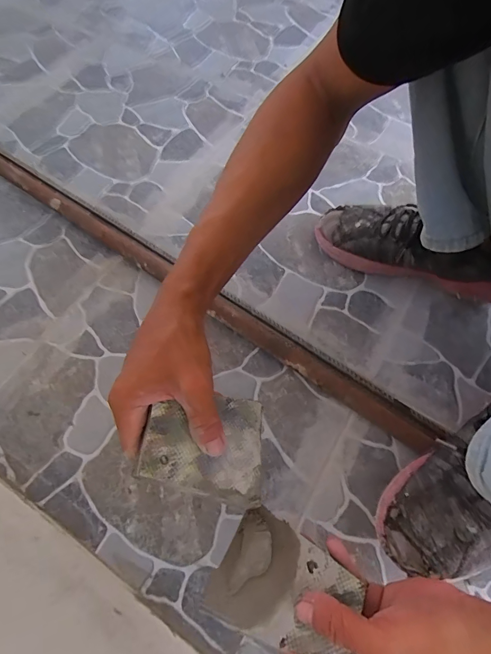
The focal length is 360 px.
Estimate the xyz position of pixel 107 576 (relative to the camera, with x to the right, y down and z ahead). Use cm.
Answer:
(-14.1, 25.6, 36.2)

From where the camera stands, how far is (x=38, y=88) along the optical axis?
27.75 inches

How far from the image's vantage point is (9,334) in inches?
19.39

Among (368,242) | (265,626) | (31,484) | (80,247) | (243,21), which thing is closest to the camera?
(265,626)

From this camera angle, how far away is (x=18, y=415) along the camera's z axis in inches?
17.55

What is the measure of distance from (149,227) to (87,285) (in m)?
0.133

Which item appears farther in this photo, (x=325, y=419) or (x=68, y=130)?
(x=68, y=130)

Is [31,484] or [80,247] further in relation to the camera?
[80,247]

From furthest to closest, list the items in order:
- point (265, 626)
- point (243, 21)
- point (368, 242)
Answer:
point (243, 21) > point (368, 242) > point (265, 626)

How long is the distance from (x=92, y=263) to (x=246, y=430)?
1.234 ft

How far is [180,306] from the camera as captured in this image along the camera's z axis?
0.901 feet

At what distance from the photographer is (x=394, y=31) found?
23.4 cm

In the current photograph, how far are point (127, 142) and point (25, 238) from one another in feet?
0.814

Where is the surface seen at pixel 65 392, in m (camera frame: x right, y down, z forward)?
(-0.230, 0.084, 0.457)

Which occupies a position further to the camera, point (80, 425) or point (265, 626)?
point (80, 425)

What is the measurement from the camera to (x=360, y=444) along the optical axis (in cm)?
43.4

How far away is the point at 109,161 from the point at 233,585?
64.4 cm

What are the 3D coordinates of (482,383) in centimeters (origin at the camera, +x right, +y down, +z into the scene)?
(31.3, 7.6, 47.3)

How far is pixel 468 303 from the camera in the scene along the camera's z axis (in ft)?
1.673

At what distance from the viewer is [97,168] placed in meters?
0.623

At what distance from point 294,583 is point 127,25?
3.411 ft

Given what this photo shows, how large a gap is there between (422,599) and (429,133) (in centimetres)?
38.0

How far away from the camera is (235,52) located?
2.520 feet
